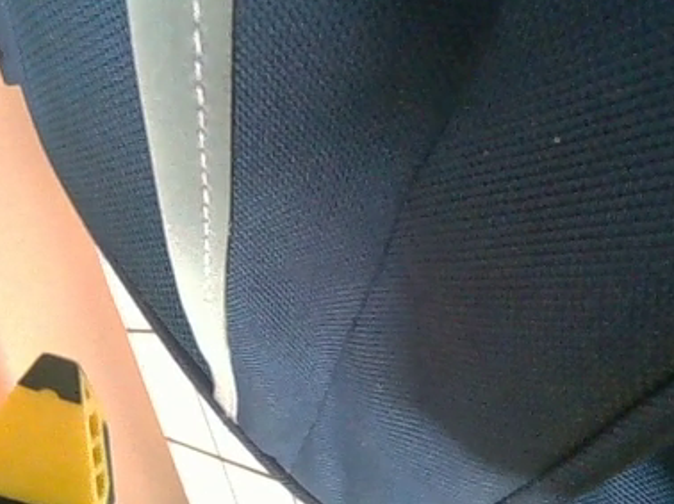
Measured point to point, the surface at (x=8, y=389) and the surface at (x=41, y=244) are 122 mm apart.
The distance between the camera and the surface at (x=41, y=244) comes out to 597 mm.
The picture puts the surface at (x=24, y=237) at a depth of 592 mm.
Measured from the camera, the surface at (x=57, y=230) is 602 mm away.
